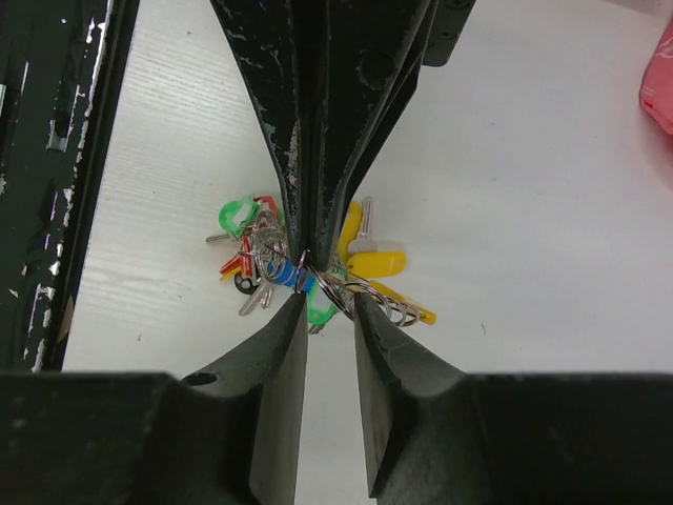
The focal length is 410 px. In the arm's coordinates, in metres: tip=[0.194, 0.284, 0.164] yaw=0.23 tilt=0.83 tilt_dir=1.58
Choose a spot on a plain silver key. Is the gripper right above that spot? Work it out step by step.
Plain silver key: pixel (363, 244)
Spot straight below the gripper: (283, 259)
Error right in the picture ≈ 0.060 m
Error up in the picture ≈ 0.010 m
Picture right, in the arm's axes = (cos(yaw), sin(yaw)) = (cos(0.23), sin(0.23)) = (0.974, 0.228)
Picture up, in the arm's axes = (-sin(yaw), cos(yaw)) = (-0.228, 0.974)
Move = error right × picture right + error up × picture up = 0.060 × (0.974, 0.228) + 0.010 × (-0.228, 0.974) = (0.056, 0.023) m
Goal = tip + move = (0.194, 0.284) + (0.056, 0.023) = (0.250, 0.307) m
Distance to move = √(0.056² + 0.023²) = 0.061 m
Lined up (within 0.02 m)? 0.061 ≥ 0.02, so no
